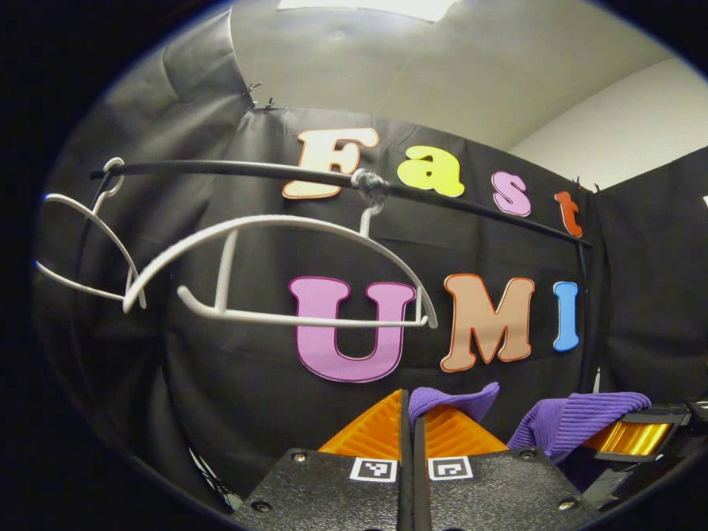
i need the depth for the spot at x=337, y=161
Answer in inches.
The depth is 27.4 inches.
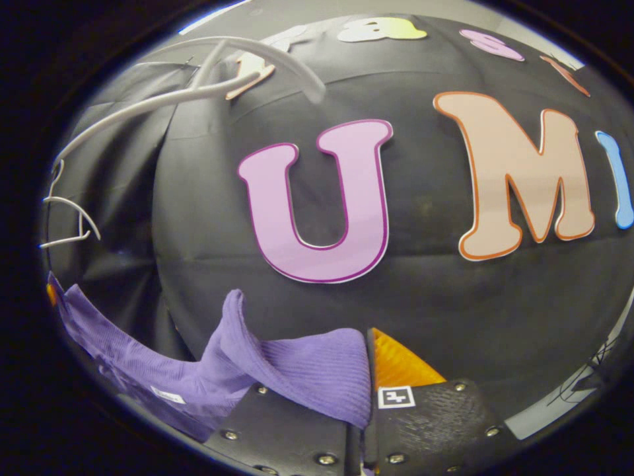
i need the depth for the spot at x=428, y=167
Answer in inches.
The depth is 10.1 inches.
